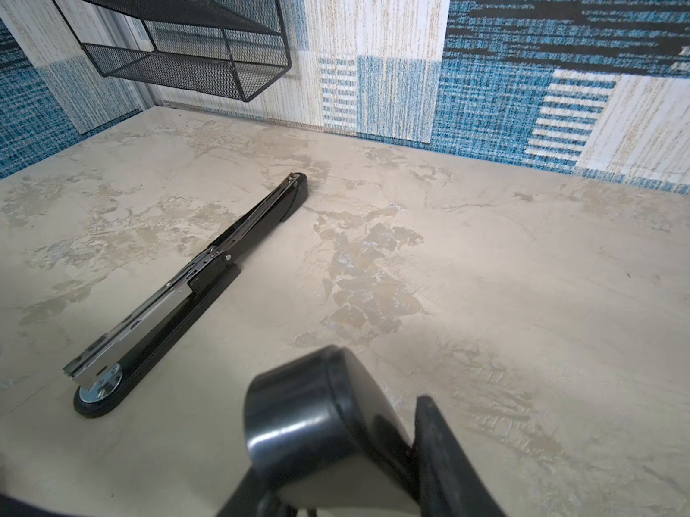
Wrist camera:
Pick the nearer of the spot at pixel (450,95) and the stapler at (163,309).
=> stapler at (163,309)
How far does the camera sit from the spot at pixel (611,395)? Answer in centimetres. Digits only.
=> 20.2
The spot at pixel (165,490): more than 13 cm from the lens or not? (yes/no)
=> yes
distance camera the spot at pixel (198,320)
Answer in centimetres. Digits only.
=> 27.2
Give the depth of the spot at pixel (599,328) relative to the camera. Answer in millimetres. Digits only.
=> 234
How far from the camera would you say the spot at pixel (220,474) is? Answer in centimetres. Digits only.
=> 19.4
